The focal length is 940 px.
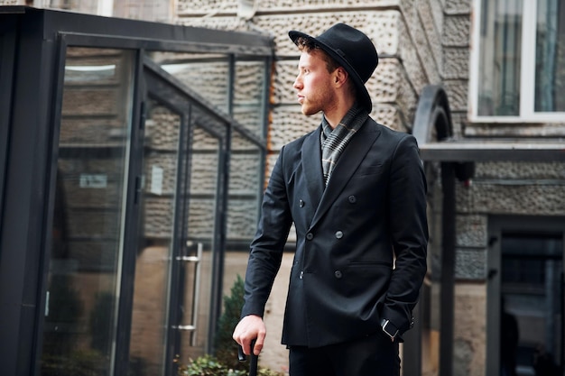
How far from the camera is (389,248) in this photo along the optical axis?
2.97 metres

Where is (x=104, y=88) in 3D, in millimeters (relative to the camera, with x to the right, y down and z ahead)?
(-1086, -605, 5738)

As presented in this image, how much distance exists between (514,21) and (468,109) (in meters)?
1.13

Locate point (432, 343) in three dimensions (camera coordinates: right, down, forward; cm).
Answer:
(169, 174, 1057)

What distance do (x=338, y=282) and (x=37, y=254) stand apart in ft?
9.15

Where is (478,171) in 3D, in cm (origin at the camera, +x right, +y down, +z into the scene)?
(221, -18, 1059)

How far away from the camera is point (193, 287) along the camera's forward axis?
23.1 ft

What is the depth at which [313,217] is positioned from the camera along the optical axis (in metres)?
3.00

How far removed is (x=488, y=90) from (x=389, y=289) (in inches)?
326

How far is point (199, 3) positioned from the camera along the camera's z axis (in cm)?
825

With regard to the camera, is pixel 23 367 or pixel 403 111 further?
pixel 403 111

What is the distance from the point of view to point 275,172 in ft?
10.5

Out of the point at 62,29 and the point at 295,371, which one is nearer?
the point at 295,371

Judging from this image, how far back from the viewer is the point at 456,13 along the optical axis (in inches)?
424

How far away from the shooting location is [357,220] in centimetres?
295

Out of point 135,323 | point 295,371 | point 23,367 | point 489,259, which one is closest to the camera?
point 295,371

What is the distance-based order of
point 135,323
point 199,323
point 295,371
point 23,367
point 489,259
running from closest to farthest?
point 295,371 < point 23,367 < point 135,323 < point 199,323 < point 489,259

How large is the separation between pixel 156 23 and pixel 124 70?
0.48m

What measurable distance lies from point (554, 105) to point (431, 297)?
99.7 inches

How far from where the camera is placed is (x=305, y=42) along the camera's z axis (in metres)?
3.11

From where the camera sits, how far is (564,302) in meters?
10.8

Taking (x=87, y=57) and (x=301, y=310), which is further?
(x=87, y=57)

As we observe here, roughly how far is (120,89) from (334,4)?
8.56 ft
